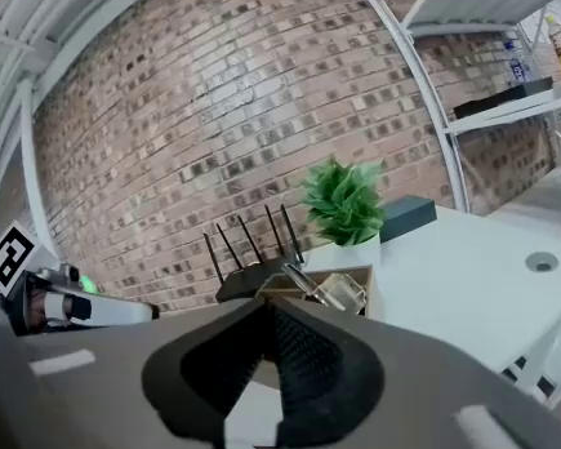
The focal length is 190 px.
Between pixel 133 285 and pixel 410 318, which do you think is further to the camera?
pixel 133 285

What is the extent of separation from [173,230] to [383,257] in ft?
2.627

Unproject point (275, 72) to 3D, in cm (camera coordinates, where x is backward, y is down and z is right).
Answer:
(-60.1, -56.3, -1.5)

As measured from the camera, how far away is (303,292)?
0.293 m

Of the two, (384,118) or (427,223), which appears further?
(384,118)

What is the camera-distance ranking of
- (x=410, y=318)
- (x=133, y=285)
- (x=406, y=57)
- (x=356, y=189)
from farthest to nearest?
(x=133, y=285)
(x=406, y=57)
(x=356, y=189)
(x=410, y=318)

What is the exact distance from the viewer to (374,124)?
0.614m

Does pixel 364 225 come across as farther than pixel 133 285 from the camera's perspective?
No

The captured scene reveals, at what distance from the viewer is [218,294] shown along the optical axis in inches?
21.38

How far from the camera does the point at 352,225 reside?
40.6 centimetres

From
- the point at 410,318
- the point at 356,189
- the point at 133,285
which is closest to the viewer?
the point at 410,318

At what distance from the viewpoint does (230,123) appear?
2.174 ft

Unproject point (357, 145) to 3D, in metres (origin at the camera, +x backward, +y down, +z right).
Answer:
(-0.639, -0.281, 0.281)

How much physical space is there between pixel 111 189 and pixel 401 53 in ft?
4.748

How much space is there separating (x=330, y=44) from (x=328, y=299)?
33.26 inches

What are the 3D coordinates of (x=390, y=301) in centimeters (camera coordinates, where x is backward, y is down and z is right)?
(-34.3, 15.1, 21.1)

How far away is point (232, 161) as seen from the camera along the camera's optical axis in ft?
2.287

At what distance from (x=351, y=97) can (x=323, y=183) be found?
18.38 inches

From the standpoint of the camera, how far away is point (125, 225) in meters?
0.812

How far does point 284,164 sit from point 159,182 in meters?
0.545

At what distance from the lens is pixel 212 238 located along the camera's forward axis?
2.544 ft

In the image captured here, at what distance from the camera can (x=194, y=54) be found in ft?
1.965

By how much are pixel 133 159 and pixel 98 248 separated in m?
0.599
